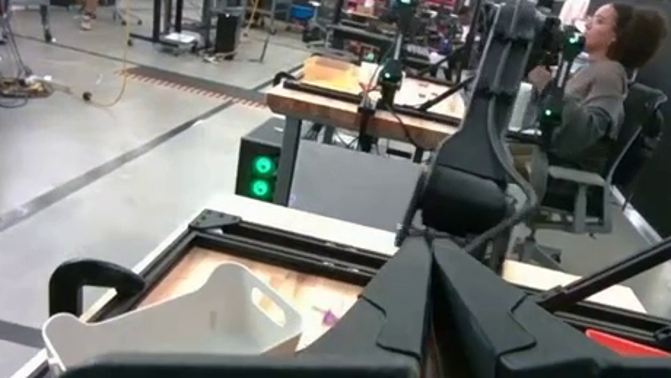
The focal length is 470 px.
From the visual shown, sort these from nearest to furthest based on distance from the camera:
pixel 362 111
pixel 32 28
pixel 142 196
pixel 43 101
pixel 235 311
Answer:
pixel 235 311 < pixel 362 111 < pixel 142 196 < pixel 43 101 < pixel 32 28

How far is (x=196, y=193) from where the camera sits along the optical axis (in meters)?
2.793

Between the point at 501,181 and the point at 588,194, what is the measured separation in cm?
195.4

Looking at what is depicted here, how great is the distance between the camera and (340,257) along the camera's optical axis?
2.394ft

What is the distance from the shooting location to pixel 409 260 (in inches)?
3.48

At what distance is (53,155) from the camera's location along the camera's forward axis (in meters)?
2.923

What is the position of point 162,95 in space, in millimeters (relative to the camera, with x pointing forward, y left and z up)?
(4404, 1528, 837)

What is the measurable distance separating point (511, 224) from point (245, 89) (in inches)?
191.09

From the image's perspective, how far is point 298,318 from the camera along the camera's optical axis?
479mm

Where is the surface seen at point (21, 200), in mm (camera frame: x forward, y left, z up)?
(2419, 1483, -54)

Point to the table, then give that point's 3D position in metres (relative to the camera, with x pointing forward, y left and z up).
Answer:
[425, 130], at (1.650, -0.320, 0.207)

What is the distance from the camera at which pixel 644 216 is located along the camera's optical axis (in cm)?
335.1

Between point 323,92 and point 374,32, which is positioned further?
point 374,32

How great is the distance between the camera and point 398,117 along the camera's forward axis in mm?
1705

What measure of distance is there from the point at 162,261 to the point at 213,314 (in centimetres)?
14.1

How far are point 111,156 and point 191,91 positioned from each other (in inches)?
71.39

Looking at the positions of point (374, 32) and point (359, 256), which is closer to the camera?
point (359, 256)

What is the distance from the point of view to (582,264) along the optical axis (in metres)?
2.494
